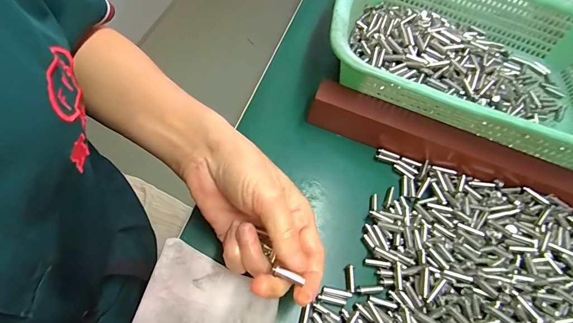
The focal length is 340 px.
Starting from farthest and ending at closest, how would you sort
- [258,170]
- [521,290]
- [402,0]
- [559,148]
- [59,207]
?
[402,0], [559,148], [521,290], [258,170], [59,207]

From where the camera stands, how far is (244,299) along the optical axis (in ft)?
0.781

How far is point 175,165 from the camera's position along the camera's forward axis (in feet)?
0.806

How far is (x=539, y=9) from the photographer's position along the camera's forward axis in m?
0.385

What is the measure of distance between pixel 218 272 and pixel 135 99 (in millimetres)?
146

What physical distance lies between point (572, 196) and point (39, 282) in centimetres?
40.1

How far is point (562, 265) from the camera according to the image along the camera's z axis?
281 mm

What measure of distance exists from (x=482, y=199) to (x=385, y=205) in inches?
3.61

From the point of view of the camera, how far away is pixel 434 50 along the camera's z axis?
0.338 m

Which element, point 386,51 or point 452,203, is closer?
point 452,203

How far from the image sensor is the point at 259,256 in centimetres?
21.6

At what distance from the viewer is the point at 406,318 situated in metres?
0.238

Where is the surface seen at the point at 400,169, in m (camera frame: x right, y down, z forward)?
(0.107, 0.008, 0.317)

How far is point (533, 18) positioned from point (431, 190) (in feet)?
0.851

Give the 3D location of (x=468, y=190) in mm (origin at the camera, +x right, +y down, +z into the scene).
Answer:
(167, 26, 311)

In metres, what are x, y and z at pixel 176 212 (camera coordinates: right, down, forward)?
(-0.145, 0.066, 0.446)

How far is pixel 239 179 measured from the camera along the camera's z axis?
213 mm

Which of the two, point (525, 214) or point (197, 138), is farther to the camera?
point (525, 214)

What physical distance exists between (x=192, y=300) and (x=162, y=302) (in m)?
0.020

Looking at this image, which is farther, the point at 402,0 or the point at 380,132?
the point at 402,0

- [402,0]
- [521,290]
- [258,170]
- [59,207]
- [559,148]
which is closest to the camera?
[59,207]

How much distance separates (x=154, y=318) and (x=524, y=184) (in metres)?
0.322

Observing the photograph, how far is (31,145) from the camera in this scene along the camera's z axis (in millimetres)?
152
